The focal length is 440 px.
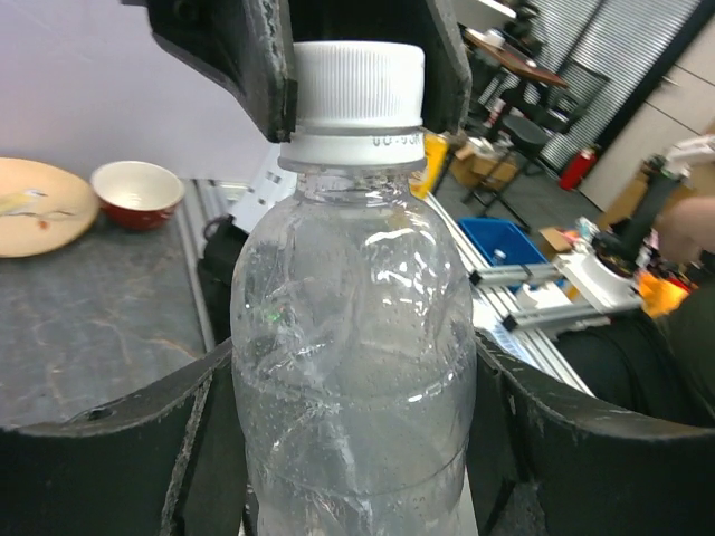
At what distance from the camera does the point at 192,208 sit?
2.348 feet

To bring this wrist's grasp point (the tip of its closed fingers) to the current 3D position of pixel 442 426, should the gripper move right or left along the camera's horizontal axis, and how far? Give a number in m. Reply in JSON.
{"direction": "right", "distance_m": 0.019}

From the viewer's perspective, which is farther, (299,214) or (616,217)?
(616,217)

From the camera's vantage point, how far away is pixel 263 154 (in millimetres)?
790

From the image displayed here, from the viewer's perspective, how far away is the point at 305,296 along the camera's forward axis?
3.52 inches

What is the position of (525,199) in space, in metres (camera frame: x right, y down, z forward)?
(1.262, -0.549, 3.411)

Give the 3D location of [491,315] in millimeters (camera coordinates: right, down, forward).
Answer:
(227, 82, 783)

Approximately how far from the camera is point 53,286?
0.522 meters

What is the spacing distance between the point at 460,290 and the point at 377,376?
1.22 inches

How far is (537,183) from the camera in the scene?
3791 millimetres

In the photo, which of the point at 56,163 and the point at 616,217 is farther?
the point at 616,217

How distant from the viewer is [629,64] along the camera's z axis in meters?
3.530

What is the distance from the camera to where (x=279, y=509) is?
0.102m

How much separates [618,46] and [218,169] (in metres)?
4.024

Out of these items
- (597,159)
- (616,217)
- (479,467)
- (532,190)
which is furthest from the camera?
(597,159)

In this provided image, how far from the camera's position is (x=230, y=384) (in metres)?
0.100

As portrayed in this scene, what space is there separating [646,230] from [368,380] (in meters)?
0.982

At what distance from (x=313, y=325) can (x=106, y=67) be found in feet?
2.215

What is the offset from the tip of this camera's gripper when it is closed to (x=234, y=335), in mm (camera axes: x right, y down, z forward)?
(-28, -3, -49)

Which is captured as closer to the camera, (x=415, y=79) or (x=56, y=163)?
(x=415, y=79)

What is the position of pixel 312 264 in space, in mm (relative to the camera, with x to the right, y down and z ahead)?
(-11, -1, 90)

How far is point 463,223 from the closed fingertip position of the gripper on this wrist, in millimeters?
1714

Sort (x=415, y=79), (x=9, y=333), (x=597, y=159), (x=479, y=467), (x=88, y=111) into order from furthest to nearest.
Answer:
(x=597, y=159), (x=88, y=111), (x=9, y=333), (x=479, y=467), (x=415, y=79)

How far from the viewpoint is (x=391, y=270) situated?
9.1 cm

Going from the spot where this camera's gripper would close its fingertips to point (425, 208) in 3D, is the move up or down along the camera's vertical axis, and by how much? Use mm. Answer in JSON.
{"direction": "up", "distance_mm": 33}

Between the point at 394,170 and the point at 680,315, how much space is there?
1.059m
